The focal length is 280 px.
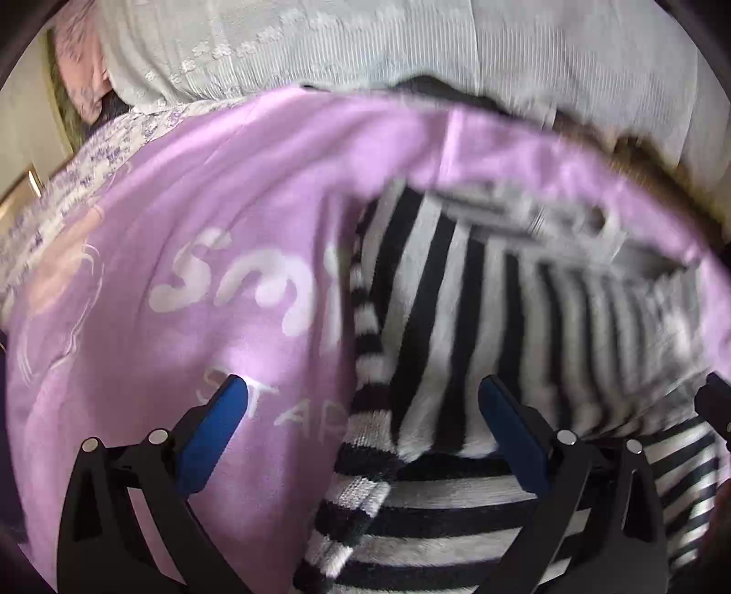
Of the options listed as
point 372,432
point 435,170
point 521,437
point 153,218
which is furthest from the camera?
point 435,170

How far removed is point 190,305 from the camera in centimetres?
14.4

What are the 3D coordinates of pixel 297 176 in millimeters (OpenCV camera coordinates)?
(-52, -100, 208)

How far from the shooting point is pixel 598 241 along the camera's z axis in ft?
0.627

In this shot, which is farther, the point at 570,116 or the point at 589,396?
the point at 570,116

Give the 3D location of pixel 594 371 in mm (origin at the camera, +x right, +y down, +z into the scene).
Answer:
(130, 40, 114)

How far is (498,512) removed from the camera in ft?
0.287

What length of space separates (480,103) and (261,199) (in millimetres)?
456

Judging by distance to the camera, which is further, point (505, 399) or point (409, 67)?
point (409, 67)

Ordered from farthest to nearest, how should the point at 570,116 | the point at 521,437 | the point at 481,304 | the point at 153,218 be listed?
the point at 570,116
the point at 153,218
the point at 481,304
the point at 521,437

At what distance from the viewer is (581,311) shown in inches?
5.39

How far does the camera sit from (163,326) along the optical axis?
13.5cm

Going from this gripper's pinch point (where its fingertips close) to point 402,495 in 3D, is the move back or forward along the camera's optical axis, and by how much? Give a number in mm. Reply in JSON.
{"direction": "back", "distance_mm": 35}

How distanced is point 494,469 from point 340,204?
18.5cm

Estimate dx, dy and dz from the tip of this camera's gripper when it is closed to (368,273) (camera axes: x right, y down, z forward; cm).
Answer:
(0.3, -5.0, 2.3)

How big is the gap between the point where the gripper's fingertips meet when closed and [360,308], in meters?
0.034

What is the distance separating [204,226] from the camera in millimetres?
180

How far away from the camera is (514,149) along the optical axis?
0.833 ft

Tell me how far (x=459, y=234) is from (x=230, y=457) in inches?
7.29

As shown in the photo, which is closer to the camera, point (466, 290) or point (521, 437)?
point (521, 437)

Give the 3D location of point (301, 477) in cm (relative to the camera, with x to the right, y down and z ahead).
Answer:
(-2.7, 7.8, 10.4)

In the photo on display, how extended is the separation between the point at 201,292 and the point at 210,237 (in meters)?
0.047

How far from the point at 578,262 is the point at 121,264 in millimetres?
364

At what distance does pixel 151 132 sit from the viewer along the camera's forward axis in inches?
14.80

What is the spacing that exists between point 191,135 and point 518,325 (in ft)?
1.364

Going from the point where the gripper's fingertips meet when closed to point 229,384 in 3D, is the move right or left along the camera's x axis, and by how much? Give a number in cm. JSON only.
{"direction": "left", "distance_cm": 5.2}

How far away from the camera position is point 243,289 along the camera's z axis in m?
0.151
